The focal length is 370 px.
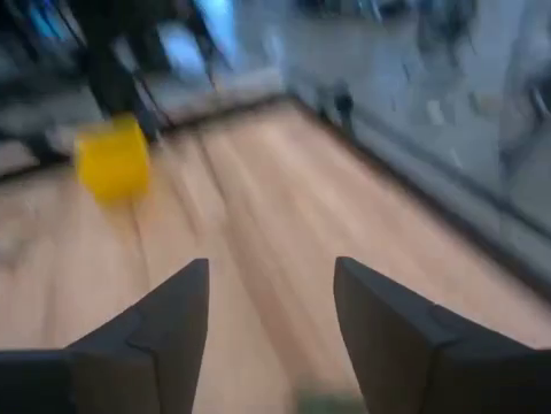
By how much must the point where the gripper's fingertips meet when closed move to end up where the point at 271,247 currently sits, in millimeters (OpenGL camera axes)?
(-6, -36, -395)

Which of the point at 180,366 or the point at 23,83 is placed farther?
the point at 23,83

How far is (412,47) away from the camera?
3.489 meters

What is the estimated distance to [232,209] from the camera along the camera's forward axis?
22.55 inches

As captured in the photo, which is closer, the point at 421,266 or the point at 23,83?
the point at 421,266

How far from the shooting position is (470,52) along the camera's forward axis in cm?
322.2

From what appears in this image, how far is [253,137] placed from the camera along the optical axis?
2.446 ft

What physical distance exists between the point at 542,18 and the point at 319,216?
382.2 cm

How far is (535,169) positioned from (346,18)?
320.7 centimetres

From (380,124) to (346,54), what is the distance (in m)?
1.390

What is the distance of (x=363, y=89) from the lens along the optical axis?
2931 mm

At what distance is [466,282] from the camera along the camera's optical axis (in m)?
0.438

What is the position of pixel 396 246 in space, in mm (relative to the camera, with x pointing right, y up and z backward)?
(152, -50, -489)

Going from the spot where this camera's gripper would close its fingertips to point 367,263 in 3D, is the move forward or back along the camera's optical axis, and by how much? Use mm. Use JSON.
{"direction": "forward", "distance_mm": 361}

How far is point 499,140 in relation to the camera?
219.8cm

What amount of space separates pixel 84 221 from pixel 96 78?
262 millimetres

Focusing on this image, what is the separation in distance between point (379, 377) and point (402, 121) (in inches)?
102.07

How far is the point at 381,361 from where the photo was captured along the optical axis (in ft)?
0.263

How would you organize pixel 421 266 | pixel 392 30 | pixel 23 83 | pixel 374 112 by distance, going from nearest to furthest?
pixel 421 266
pixel 23 83
pixel 374 112
pixel 392 30

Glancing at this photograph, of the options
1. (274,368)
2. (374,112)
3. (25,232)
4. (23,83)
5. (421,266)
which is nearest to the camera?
(274,368)

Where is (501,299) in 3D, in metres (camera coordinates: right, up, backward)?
(0.239, -0.099, -0.418)

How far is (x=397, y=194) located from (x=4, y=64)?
1173 mm

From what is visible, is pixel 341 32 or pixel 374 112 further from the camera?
pixel 341 32

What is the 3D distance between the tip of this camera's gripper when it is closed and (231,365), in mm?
307

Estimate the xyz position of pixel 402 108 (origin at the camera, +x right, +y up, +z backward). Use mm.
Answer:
(852, 666, -2620)

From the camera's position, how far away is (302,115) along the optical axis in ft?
2.609

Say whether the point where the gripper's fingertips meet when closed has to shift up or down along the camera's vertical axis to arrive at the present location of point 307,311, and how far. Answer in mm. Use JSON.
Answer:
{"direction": "down", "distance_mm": 97}
